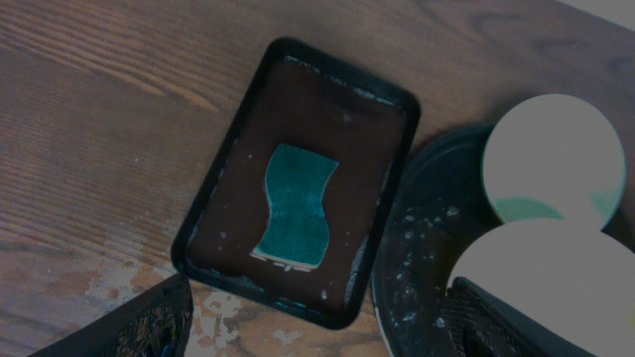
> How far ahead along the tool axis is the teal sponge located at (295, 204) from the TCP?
0.228 m
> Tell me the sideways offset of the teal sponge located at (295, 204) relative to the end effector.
Left 0.027 m
